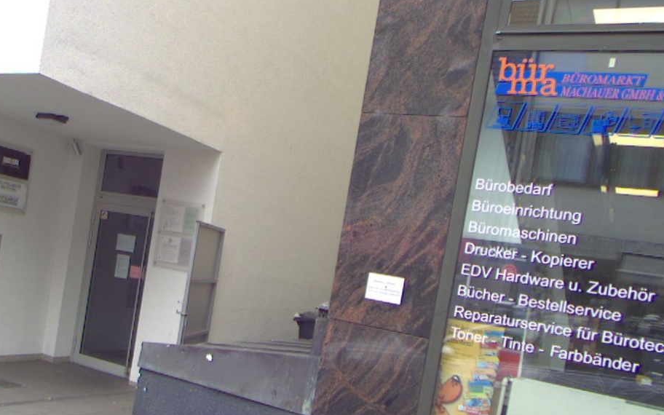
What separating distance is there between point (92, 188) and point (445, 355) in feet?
21.6

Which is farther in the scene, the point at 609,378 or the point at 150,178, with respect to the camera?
the point at 150,178

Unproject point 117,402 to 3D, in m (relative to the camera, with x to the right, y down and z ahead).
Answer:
(-2.23, 1.96, 7.18)

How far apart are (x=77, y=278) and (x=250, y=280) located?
2.35 meters

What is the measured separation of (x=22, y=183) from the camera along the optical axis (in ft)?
28.0

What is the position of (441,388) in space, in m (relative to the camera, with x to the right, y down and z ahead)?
(0.61, 0.99, 4.19)

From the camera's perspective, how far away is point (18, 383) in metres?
7.40

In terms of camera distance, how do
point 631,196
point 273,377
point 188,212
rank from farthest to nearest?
point 631,196, point 188,212, point 273,377

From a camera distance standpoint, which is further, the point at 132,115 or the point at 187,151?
the point at 187,151

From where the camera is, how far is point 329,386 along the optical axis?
4296 mm

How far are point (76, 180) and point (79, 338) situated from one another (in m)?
2.07

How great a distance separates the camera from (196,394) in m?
4.71

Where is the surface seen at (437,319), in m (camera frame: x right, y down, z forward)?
(0.58, 0.61, 4.16)

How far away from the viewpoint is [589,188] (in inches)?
378

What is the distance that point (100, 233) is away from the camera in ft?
31.2

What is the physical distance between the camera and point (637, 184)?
12.0 metres

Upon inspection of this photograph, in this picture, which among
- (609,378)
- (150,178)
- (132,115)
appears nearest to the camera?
(609,378)

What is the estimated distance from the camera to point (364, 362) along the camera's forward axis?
13.8 ft

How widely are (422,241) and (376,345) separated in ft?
2.06

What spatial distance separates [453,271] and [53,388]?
5114 millimetres

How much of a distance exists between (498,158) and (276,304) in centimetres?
630

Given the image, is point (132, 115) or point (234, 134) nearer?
point (132, 115)

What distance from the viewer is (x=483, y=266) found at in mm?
4363
